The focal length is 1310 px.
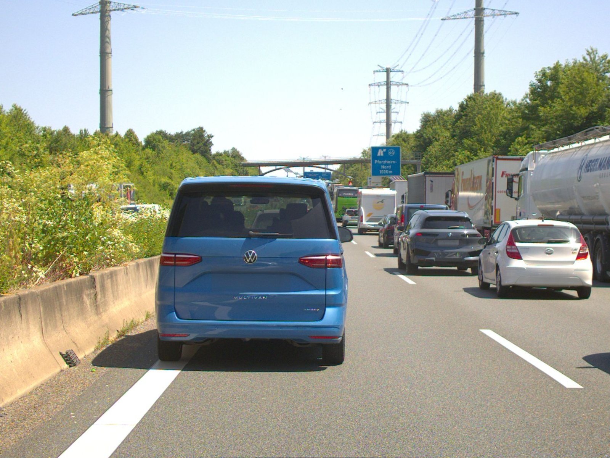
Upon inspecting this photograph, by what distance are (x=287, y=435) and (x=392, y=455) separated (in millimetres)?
929

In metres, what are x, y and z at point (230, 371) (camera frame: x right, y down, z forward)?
(-0.71, 1.35, 12.49)

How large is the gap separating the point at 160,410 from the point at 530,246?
50.0 feet

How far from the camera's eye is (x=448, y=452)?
27.6 feet

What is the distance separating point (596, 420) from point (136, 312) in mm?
8393

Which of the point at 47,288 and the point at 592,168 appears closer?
the point at 47,288

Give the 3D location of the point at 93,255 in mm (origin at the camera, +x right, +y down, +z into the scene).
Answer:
(-2376, 300, 14676)

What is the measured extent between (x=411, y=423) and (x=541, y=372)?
364cm

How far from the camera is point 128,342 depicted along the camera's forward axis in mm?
15005

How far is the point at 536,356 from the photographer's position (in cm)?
1432

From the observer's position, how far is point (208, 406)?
405 inches

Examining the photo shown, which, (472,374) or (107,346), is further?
(107,346)

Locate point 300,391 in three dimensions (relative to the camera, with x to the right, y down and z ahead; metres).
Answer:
(-0.04, 1.39, 11.26)

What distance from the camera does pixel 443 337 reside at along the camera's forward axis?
16382mm

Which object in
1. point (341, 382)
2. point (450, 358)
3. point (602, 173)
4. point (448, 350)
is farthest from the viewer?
point (602, 173)

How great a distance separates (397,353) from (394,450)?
5809mm

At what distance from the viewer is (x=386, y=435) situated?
9.03 metres

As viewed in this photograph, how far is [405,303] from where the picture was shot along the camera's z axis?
22.3 meters

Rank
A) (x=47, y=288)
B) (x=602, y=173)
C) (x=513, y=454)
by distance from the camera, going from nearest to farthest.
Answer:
(x=513, y=454) → (x=47, y=288) → (x=602, y=173)

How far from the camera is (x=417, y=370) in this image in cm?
1292

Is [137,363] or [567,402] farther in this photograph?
[137,363]

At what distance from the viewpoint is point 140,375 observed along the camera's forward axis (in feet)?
39.5

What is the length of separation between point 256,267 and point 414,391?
2.03 meters
